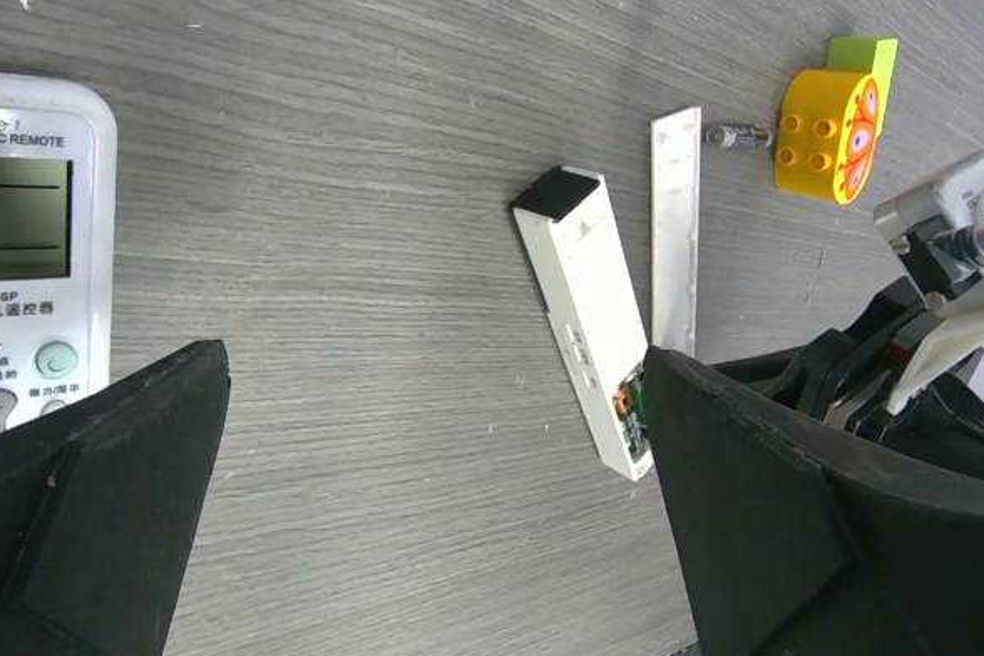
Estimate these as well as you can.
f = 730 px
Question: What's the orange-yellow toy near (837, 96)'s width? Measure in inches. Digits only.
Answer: 2.0

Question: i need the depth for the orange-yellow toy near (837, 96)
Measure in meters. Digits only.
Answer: 0.339

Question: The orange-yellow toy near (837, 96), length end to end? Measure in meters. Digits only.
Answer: 0.084

